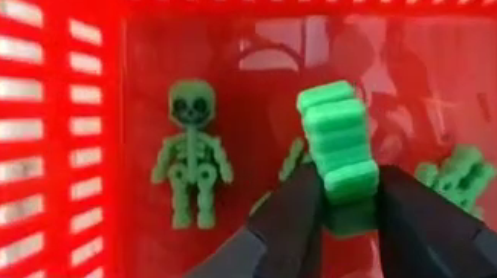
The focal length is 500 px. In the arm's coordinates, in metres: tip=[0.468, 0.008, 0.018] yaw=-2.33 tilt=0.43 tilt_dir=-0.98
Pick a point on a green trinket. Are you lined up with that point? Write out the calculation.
Green trinket: pixel (335, 144)
Going straight down, the gripper lands at: (353, 190)
Gap right in the picture ~ -0.007 m
Gap up in the picture ~ 0.010 m
Picture right, in the arm's axes = (cos(yaw), sin(yaw)) = (cos(-2.33), sin(-2.33)) = (-0.688, -0.725)
Picture up, in the arm's axes = (-sin(yaw), cos(yaw)) = (0.725, -0.688)
Move = gap right * picture right + gap up * picture up = -0.007 * (-0.688, -0.725) + 0.010 * (0.725, -0.688) = (0.012, -0.002) m
Target = tip + move = (0.468, 0.008) + (0.012, -0.002) = (0.480, 0.006) m
Distance to move = sqrt(0.012**2 + (-0.002)**2) = 0.012 m
Lined up (within 0.02 m)? 0.012 < 0.02, so yes
